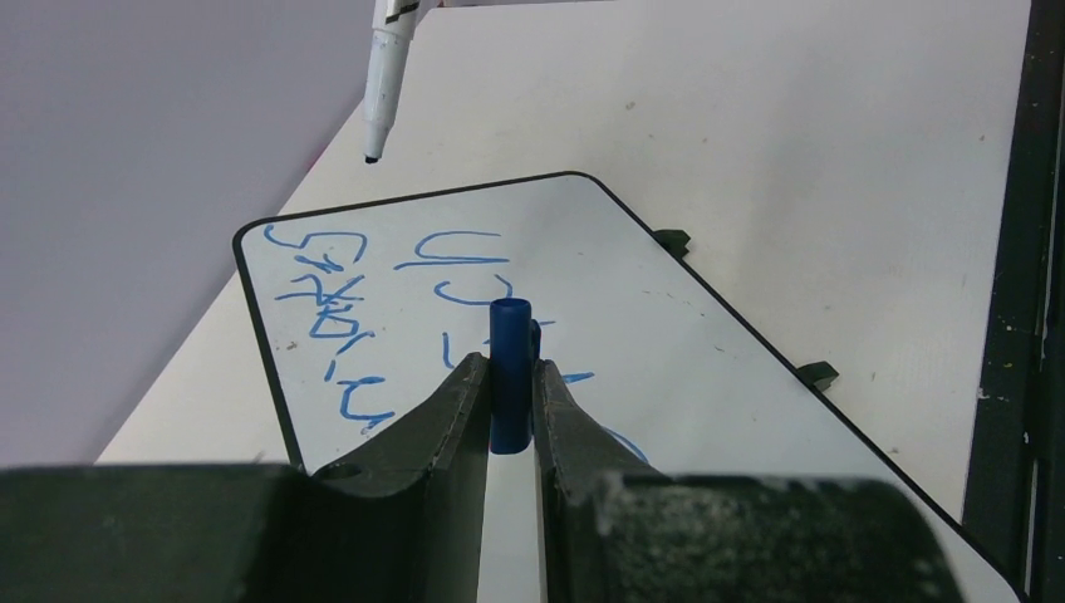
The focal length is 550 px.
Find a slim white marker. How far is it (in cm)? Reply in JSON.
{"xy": [378, 122], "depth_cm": 13.3}
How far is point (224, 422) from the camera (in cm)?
52.4
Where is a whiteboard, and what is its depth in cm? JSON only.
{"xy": [374, 277], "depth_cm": 35.5}
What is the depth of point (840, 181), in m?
0.443
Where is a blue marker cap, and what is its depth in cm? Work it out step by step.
Position in the image: (511, 357)
Opposite edges: (512, 298), (512, 454)
Size in the image = 454 - 298 = 156 px
Actual size ≈ 4.3 cm
Depth = focal length * actual size / size in the image = 550 * 4.3 / 156 = 15.2 cm
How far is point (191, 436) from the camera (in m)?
0.529
